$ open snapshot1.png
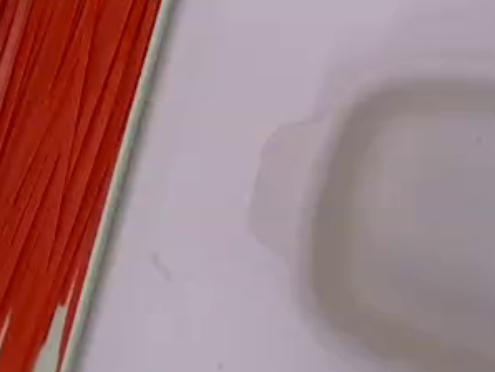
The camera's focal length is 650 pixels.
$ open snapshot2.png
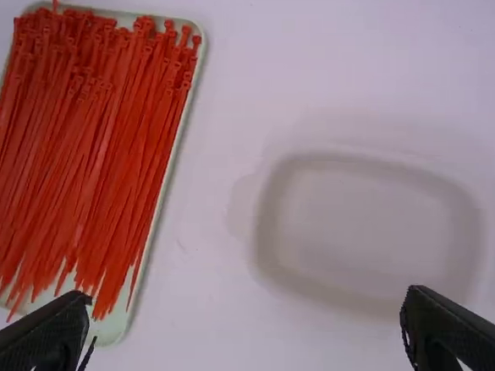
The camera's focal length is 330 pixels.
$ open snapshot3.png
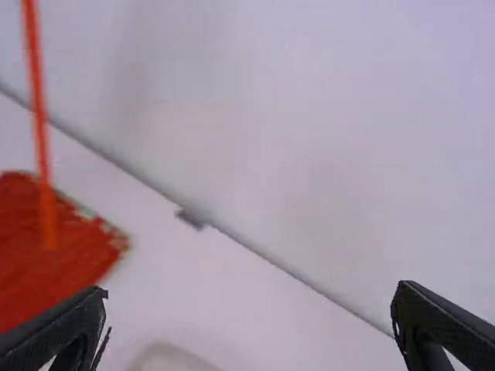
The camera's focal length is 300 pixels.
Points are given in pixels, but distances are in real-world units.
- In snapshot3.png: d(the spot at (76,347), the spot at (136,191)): 586 millimetres
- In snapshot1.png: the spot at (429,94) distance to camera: 303 millimetres
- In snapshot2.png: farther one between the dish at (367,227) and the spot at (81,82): the spot at (81,82)
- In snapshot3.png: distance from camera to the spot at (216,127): 548 millimetres
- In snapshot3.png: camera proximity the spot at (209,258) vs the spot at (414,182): the spot at (414,182)
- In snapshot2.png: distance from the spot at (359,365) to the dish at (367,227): 128 millimetres
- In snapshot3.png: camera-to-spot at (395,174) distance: 476 millimetres
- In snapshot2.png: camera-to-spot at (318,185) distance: 331 millimetres
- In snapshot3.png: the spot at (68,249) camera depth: 488 millimetres
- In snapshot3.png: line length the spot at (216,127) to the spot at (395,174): 312 millimetres
